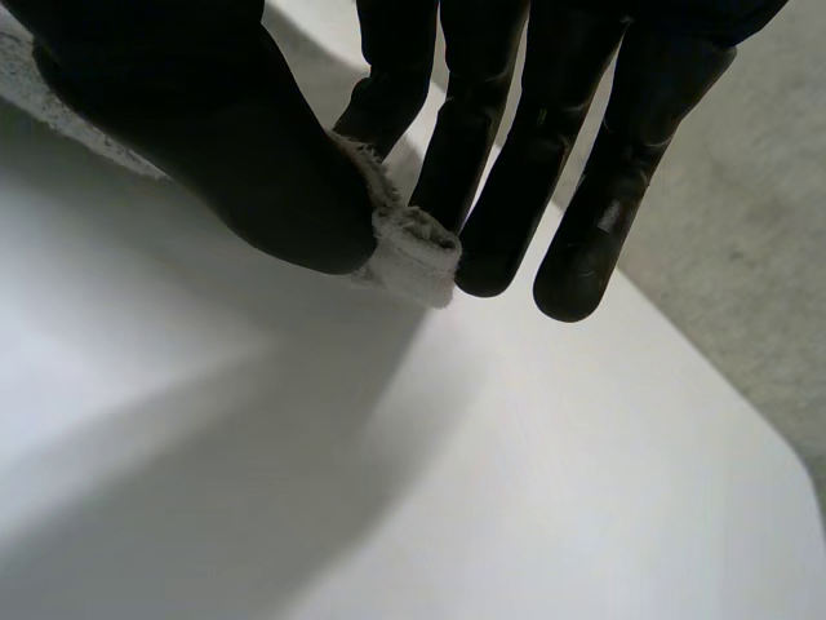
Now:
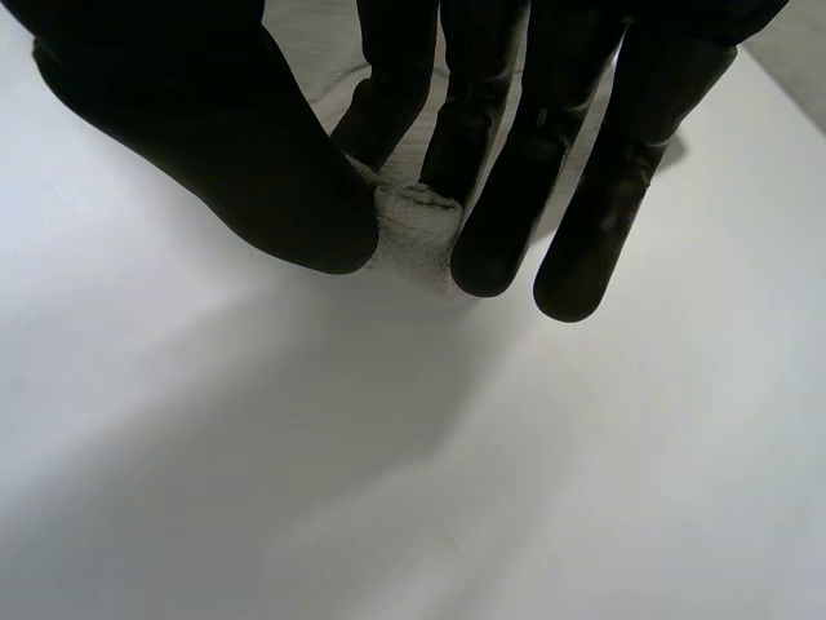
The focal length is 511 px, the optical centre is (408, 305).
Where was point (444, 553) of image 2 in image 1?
out of view
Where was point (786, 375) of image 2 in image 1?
[660, 554]
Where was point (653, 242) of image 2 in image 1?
[517, 422]
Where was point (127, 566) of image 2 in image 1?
out of view
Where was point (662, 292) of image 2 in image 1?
[533, 482]
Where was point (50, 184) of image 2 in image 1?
out of view
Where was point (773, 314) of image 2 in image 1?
[636, 484]
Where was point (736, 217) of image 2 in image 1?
[587, 381]
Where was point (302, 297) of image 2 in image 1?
[57, 600]
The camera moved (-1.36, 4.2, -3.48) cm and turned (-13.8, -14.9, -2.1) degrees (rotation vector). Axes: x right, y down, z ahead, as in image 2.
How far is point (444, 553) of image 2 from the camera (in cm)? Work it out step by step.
In image 1: out of view, so can't triangulate
Estimated depth ≈ 18.5 cm
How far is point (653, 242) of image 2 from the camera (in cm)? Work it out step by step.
In image 1: (517, 422)
Lens distortion: small
With the camera's turn undone = (517, 422) rotated by (13.8, 14.9, 2.1) degrees = (660, 308)
Shift in y = 308 − 242 = 66 px
Pixels from centre = 308 − 305 = 3 px
Depth = (focal length × move down − pixels from centre × move ahead) / shift = (511 × 4.2 − 3 × (-3.48)) / 66 = (2146.2 − (-10.44)) / 66 = 2156.64 / 66 = 32.7 cm
